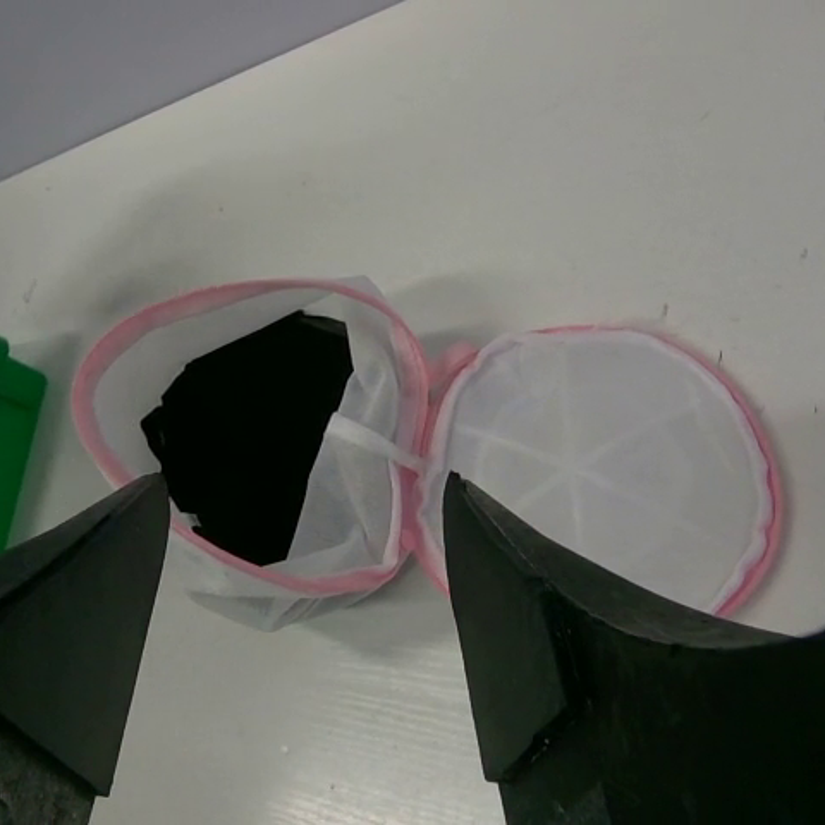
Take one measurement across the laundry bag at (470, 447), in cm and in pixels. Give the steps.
Real span ~ 29.9 cm
Edge pixels: (97, 460), (765, 437)
Span in pixels = sqrt((765 - 97)**2 + (460 - 437)**2) = 668 px
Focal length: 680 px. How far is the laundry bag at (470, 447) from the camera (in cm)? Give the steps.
Depth = focal length * real span / span in pixels = 680 * 29.9 / 668 = 30.4 cm
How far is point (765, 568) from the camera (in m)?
0.28
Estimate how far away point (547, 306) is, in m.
0.37
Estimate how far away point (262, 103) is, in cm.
56.2
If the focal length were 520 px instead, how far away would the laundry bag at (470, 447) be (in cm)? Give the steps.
Depth = focal length * real span / span in pixels = 520 * 29.9 / 668 = 23.3 cm
